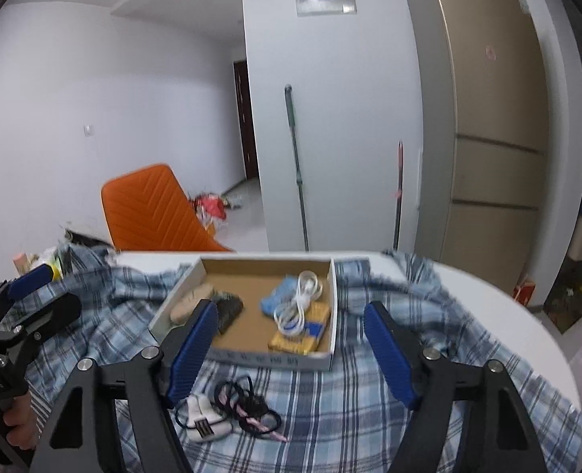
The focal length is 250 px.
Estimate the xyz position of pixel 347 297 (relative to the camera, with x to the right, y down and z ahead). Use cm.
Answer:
(8.6, 9.1, 35.7)

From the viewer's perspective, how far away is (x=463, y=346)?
8.54 inches

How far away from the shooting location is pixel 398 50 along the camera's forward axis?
936 mm

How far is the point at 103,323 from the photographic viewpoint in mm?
299

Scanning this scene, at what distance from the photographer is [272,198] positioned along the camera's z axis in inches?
58.80

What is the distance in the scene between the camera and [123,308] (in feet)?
1.109

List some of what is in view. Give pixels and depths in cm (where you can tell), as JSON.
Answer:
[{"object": "blue plaid cloth", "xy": [329, 420], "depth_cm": 19.9}, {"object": "yellow packet", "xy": [295, 342], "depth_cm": 28.1}, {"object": "white bunny clip", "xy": [203, 418], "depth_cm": 18.4}, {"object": "shallow cardboard box", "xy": [329, 292]}, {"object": "blue pack", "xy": [279, 298], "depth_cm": 34.4}, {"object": "coiled white cable", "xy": [299, 304]}]

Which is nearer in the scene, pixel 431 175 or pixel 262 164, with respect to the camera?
pixel 431 175

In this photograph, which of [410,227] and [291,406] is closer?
[291,406]

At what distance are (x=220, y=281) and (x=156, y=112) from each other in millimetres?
2440

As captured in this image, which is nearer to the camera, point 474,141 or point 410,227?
point 474,141

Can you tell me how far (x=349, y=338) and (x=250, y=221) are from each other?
2.423 m

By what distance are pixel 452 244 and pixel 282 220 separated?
3.299ft

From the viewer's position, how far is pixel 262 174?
1.439 meters

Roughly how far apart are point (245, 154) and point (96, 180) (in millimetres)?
2961

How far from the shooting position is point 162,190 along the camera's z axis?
93.0 centimetres

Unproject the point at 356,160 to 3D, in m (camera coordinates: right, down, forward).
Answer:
(0.364, -0.420, 1.283)

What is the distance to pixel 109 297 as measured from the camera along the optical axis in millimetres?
339
